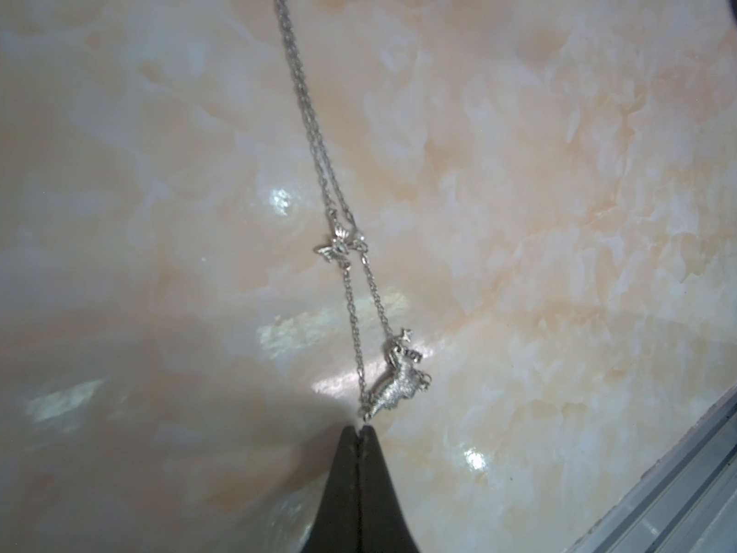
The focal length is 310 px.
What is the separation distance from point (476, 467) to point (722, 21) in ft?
1.08

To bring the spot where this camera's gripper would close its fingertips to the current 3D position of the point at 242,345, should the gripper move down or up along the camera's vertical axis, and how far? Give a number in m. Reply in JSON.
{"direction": "up", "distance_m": 0.031}

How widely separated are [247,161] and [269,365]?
5.3 cm

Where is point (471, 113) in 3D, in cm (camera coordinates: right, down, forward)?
(4.0, -5.9, 11.9)

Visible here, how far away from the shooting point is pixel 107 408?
0.07m

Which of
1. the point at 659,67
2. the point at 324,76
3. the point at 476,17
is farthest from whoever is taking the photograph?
the point at 659,67

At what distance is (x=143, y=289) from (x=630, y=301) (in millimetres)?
223

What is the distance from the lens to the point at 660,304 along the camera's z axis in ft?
0.62

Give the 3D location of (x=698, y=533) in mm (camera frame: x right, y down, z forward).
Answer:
(223, 163, 220)

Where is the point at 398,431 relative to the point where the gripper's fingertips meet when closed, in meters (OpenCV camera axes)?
(0.013, 0.001, 0.012)

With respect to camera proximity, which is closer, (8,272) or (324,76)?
(8,272)

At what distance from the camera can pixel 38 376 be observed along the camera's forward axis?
0.07 metres

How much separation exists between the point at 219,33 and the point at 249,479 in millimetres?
113

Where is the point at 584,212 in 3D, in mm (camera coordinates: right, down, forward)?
(105, -30, 153)

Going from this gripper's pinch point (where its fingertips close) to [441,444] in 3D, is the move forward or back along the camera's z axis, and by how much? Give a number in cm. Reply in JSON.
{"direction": "forward", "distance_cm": 2.0}

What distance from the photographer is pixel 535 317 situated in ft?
0.46

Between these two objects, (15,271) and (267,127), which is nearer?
(15,271)

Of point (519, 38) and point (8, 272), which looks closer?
point (8, 272)

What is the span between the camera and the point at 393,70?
0.337ft

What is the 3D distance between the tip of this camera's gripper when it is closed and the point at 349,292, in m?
0.04

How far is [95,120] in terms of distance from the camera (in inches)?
2.68

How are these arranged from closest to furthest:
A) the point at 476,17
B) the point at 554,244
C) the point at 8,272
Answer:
the point at 8,272
the point at 476,17
the point at 554,244

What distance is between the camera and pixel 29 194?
6.4 cm

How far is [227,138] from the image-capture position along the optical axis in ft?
0.27

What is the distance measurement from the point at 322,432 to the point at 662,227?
8.75 inches

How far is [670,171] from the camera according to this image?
192 millimetres

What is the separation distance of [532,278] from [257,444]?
0.401 ft
